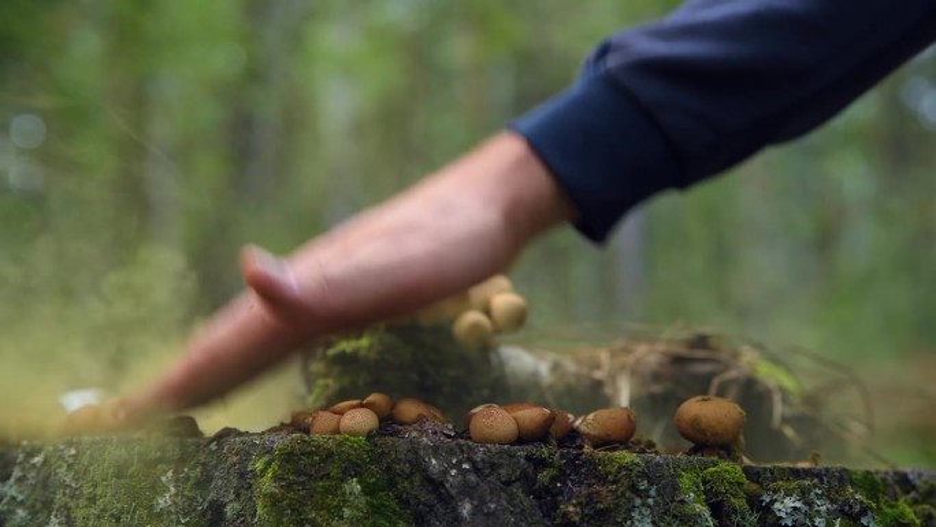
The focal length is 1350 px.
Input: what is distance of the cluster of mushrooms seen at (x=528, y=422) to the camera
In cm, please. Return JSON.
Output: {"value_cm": 56.2}
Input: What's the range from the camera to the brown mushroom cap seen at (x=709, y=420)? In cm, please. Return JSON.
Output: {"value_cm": 58.2}
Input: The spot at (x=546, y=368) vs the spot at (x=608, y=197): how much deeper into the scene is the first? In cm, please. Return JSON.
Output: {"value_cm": 12.8}
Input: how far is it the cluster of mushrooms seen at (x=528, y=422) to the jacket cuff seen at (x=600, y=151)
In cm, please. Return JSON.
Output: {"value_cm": 15.8}
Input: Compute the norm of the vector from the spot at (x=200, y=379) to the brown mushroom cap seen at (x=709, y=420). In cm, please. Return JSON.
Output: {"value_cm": 23.1}
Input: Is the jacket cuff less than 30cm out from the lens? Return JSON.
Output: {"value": false}
